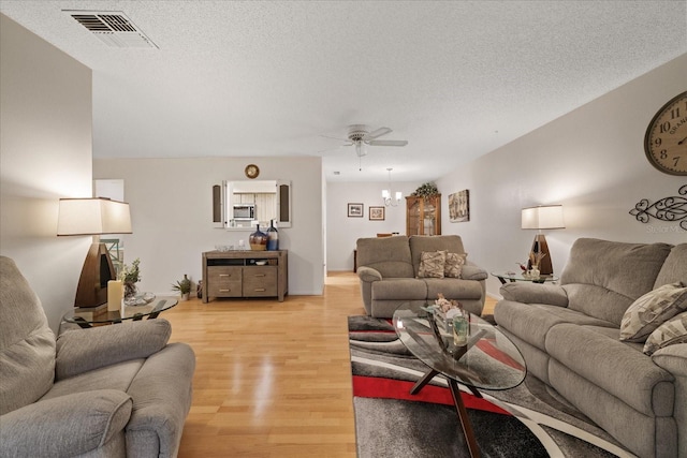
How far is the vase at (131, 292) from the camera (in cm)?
228.6
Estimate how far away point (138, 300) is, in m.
2.207
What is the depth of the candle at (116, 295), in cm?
205.9
